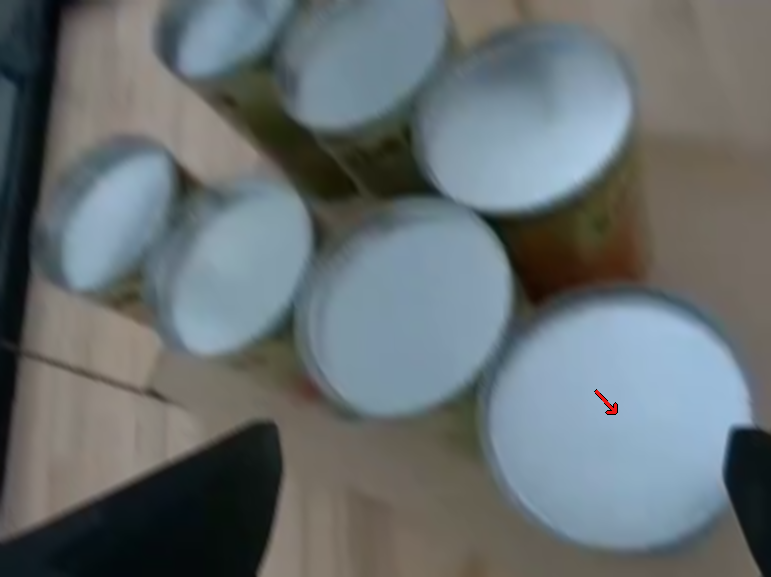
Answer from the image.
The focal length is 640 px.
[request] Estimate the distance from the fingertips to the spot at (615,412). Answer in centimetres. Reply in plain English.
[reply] Roughly 5.7 cm.
